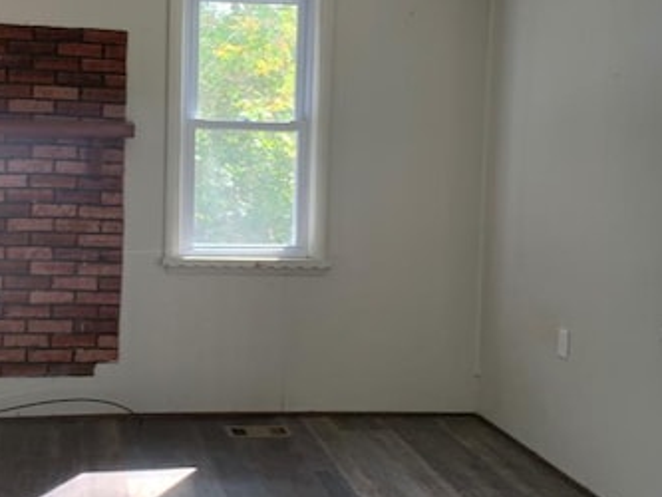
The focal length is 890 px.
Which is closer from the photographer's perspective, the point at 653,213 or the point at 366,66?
the point at 653,213

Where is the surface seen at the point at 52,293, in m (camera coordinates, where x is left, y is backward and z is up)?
(1.27, -3.99, -0.21)

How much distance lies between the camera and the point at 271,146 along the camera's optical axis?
425 cm

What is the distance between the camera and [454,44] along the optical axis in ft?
14.4

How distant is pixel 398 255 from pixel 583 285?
0.99m

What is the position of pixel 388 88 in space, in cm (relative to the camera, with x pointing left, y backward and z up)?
(-27, -433, 77)

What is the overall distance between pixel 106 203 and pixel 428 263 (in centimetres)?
160

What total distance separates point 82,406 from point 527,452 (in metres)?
2.01

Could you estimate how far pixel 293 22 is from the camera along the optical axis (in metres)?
4.23

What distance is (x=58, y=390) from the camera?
4.07 metres

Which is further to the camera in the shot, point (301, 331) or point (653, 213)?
point (301, 331)

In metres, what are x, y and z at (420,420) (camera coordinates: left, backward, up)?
(-0.42, -4.48, -0.83)

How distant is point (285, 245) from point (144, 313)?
29.7 inches

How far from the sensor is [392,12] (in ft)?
14.1

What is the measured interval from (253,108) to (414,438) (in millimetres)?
1696

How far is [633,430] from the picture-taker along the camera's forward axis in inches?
135

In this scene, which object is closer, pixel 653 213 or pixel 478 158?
pixel 653 213

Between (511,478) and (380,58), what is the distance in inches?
77.2

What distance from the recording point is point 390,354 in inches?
177

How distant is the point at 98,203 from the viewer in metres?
3.99

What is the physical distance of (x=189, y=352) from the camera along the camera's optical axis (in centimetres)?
421
